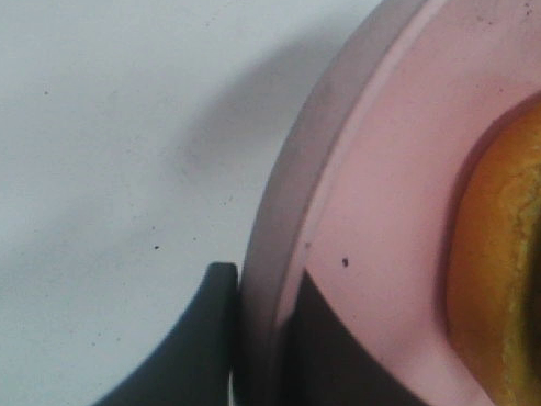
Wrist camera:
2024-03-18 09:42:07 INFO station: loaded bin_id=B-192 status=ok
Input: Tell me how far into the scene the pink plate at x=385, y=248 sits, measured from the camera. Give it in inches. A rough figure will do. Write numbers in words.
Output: six inches
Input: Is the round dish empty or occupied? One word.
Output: Occupied
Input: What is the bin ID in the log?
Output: B-192
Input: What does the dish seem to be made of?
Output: It seems to be made of smooth plastic.
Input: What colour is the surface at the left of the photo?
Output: light grey
